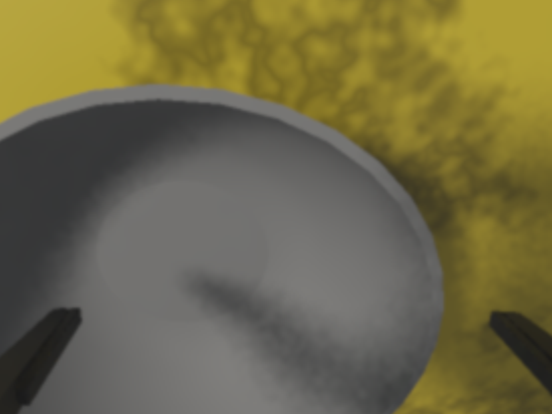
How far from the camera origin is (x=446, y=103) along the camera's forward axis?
167 millimetres

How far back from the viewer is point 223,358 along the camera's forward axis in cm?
19.7

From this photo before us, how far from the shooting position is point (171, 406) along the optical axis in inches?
7.48

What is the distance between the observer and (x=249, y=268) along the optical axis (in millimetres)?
185

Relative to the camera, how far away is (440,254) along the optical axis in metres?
0.197

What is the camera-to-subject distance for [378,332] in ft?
0.548
